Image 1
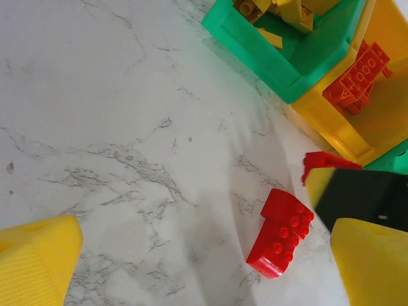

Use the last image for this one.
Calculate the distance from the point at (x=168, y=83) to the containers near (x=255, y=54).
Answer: 8.6 centimeters.
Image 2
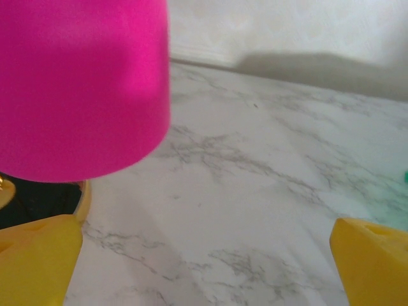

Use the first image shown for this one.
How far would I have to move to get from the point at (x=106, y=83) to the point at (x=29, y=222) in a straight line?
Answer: 11.5 centimeters.
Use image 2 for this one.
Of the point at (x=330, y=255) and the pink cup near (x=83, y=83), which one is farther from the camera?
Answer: The point at (x=330, y=255).
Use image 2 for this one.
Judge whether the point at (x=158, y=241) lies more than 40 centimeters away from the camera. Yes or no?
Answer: No.
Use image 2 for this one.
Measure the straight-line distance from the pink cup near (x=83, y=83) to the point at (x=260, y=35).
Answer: 40.8 centimeters.
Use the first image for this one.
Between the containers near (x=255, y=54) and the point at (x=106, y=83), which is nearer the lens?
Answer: The point at (x=106, y=83).
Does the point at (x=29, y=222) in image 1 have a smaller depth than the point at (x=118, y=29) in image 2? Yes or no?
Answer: No.
